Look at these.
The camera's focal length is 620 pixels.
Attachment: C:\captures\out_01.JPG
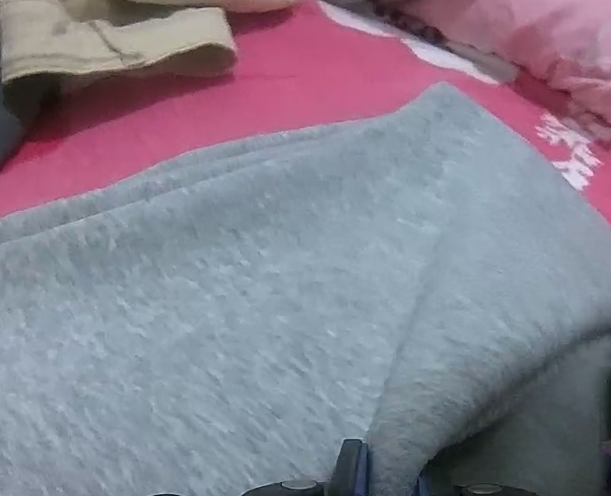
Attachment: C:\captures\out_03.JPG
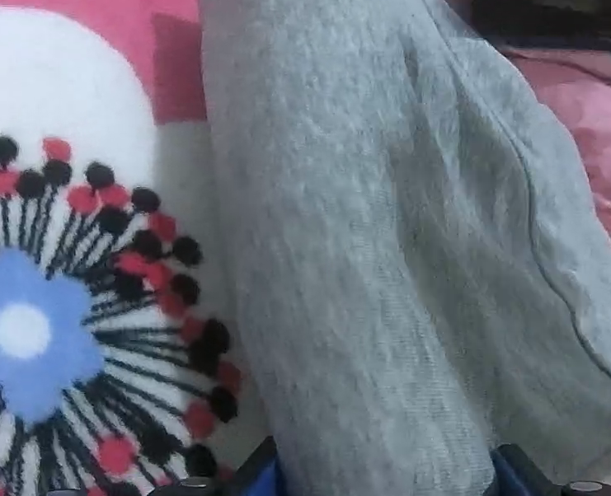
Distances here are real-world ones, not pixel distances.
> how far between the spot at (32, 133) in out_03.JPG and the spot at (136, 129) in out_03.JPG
Approximately 4.1 cm.
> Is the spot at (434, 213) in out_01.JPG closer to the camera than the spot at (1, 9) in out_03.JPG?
No.
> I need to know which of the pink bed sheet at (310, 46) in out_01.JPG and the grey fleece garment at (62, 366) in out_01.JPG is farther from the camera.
The pink bed sheet.
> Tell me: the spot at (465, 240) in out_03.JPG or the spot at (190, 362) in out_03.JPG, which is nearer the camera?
The spot at (465, 240) in out_03.JPG.
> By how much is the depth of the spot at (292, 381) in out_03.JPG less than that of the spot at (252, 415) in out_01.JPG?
5.5 cm.
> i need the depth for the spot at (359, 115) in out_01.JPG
Approximately 38.0 cm.
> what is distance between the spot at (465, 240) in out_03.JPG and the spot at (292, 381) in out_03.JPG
Approximately 5.6 cm.
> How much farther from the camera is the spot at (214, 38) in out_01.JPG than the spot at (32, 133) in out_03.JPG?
17.1 cm.
